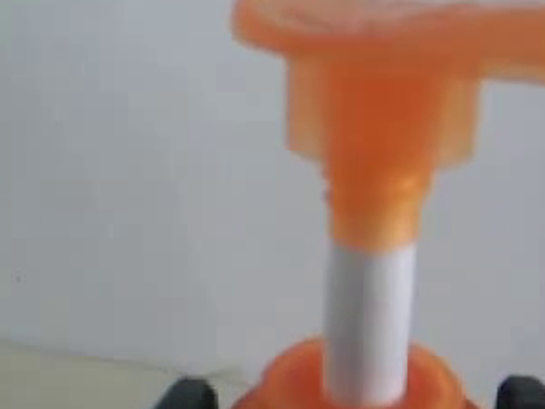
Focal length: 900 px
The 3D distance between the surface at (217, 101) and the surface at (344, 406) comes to 40.3 centimetres.
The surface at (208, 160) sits 50.8 centimetres from the camera.
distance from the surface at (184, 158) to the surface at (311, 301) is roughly 11.2 centimetres
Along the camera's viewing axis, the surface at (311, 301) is 53.3 centimetres out.
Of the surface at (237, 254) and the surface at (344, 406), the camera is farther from the surface at (237, 254).
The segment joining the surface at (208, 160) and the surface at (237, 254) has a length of 5.9 centimetres.
